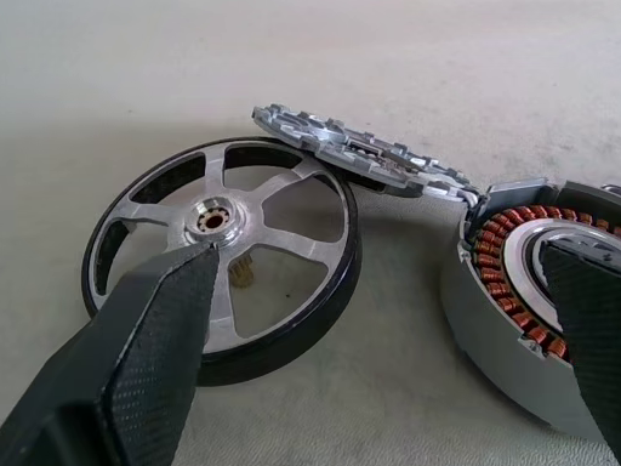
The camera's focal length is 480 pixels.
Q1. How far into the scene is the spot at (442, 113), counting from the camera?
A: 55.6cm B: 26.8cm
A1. B

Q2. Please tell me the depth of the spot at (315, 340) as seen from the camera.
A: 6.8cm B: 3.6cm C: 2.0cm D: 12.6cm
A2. D

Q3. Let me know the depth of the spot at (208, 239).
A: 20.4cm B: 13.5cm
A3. B

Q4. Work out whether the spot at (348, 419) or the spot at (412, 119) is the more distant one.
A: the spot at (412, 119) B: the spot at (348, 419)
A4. A

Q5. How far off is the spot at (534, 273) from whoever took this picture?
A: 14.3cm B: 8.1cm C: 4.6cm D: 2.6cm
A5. A

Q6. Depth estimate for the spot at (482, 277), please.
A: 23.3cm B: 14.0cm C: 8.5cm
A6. B

